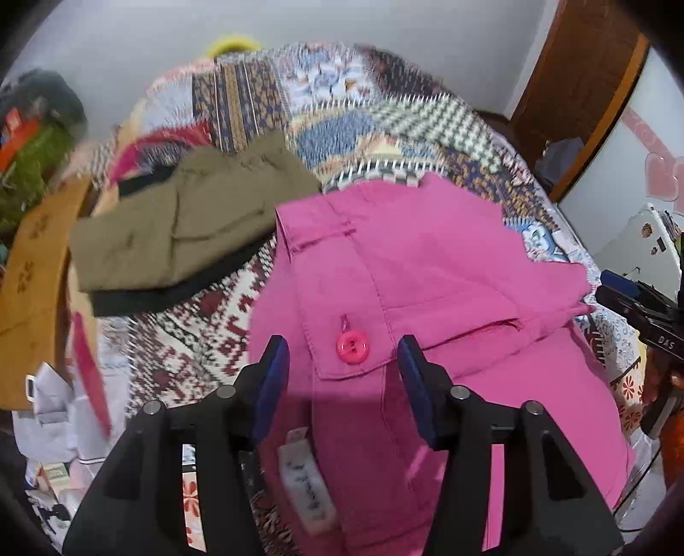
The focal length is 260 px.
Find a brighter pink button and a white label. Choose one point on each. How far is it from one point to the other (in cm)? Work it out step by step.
Brighter pink button: pixel (351, 347), depth ≈ 11.8 cm
White label: pixel (305, 483), depth ≈ 9.4 cm
Offset across the image ≈ 6.8 cm
Depth offset = 11.8 - 9.4 = 2.4 cm
Distance = √(offset across the image² + depth offset²) = √(6.8² + 2.4²) = 7.2 cm
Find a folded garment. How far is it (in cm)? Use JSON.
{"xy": [179, 231], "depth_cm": 25.7}
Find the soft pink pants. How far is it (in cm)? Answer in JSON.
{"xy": [427, 278], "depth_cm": 14.2}
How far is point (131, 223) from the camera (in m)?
0.252
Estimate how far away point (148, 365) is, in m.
0.207
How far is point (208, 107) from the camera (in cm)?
38.3
